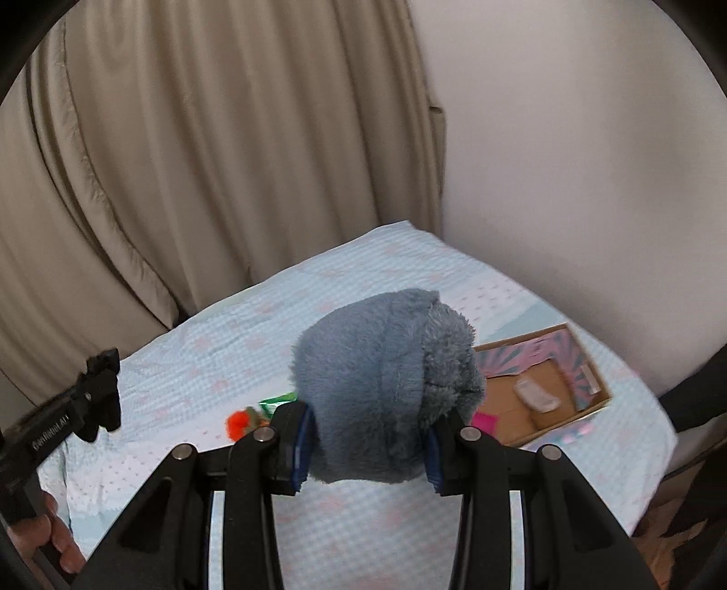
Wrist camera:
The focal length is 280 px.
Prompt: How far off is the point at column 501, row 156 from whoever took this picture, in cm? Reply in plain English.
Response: By my estimate, the point at column 501, row 156 is 63.6 cm from the camera.

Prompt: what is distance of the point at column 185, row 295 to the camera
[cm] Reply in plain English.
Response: In this image, the depth of the point at column 185, row 295 is roughly 83.6 cm.

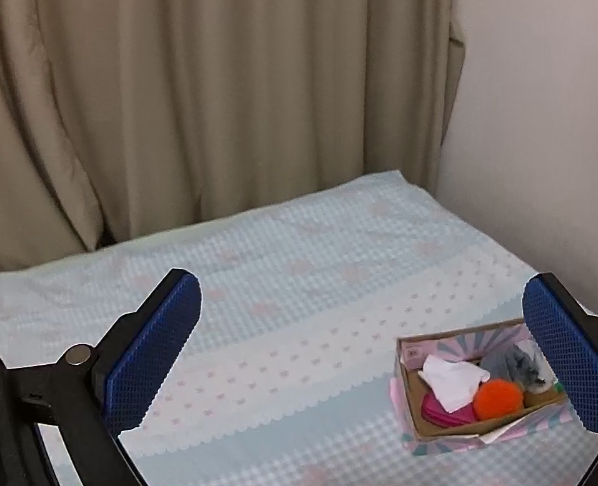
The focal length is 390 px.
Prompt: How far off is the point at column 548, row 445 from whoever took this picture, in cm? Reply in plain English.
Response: By my estimate, the point at column 548, row 445 is 46.4 cm from the camera.

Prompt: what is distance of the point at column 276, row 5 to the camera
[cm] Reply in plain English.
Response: In this image, the depth of the point at column 276, row 5 is roughly 78.1 cm.

